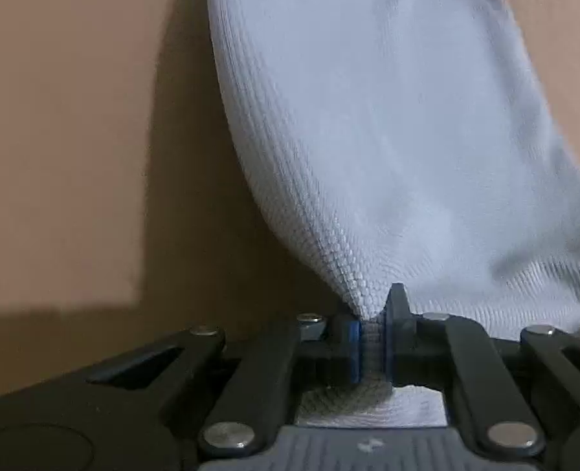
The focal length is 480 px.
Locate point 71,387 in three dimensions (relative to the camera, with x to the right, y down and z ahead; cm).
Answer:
(-4.1, 2.8, 7.9)

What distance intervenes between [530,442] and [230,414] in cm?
4.6

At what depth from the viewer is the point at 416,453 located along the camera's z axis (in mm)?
63

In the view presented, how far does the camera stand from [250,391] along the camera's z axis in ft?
0.265

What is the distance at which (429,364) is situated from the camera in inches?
3.94

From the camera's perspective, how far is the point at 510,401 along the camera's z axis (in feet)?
0.228

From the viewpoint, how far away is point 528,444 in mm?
58

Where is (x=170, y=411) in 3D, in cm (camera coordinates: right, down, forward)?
(-2.1, 2.9, 7.6)

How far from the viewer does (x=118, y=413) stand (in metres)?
0.073

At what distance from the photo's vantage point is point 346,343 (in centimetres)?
10.7

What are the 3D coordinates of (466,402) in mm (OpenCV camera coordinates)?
(28, 28, 73)

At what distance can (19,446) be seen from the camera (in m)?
0.063

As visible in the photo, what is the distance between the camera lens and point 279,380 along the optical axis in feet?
0.279
